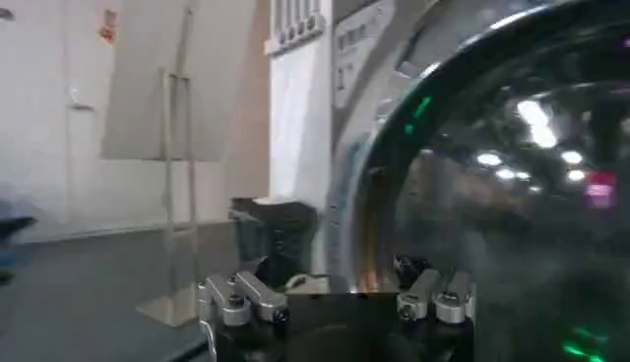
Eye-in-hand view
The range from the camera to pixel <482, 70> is 13.1 in.
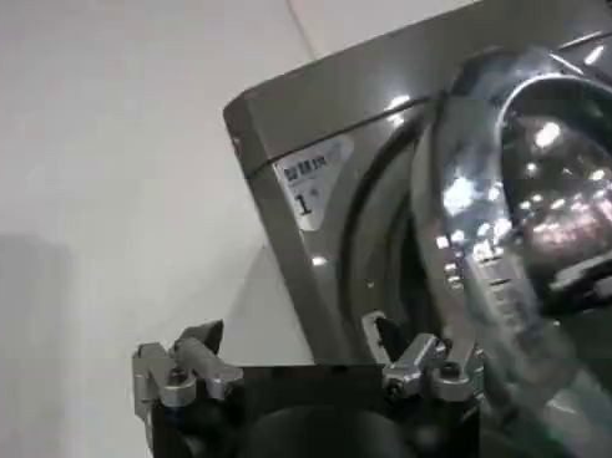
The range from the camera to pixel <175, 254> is 59.4 in.
